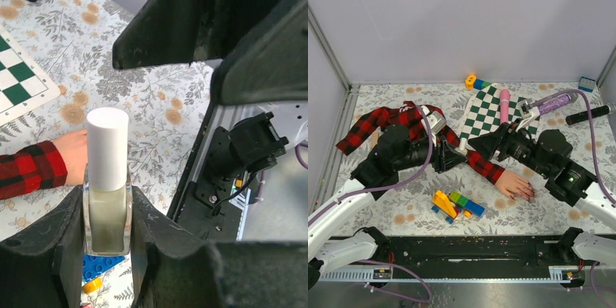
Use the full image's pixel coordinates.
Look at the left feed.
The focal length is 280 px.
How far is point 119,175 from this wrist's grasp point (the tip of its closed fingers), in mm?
41

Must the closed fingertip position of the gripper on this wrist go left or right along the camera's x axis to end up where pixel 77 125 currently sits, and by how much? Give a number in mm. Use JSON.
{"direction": "left", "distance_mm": 113}

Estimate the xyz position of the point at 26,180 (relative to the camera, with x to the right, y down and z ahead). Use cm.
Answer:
(-17.2, 3.6, 35.0)

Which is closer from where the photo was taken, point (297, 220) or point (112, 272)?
point (112, 272)

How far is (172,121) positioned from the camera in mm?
599

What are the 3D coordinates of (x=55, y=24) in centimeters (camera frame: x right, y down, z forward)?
(-21.3, -28.2, 57.2)

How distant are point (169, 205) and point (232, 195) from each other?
0.444 ft

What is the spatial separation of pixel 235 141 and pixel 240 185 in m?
0.134

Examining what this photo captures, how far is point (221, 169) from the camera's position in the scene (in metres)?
0.557

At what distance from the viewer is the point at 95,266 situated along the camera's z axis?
0.345m

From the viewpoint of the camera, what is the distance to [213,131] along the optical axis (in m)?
0.630

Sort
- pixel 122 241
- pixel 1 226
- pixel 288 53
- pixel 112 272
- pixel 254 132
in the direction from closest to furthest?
pixel 288 53
pixel 122 241
pixel 1 226
pixel 112 272
pixel 254 132

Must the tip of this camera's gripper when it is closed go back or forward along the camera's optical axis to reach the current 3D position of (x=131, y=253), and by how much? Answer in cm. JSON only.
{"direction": "back", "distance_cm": 2.1}

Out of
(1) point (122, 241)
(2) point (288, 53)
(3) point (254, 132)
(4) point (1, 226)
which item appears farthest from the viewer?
(3) point (254, 132)

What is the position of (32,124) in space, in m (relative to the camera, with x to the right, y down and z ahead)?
(-0.205, -0.050, 0.443)

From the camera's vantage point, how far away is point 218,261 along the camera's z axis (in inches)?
1.46

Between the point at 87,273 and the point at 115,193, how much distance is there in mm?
268

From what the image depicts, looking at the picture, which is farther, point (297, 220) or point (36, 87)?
point (297, 220)

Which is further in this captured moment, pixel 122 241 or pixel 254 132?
pixel 254 132

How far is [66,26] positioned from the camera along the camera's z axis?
1.912 ft

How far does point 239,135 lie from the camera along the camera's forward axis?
19.25 inches

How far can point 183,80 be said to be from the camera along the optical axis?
2.226 ft

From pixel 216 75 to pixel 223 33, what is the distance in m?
0.094

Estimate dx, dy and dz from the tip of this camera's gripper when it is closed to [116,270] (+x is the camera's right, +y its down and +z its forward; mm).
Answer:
(-31, 153, 258)

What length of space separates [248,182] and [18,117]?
422 millimetres

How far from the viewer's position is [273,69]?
9.4cm

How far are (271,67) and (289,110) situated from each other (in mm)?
408
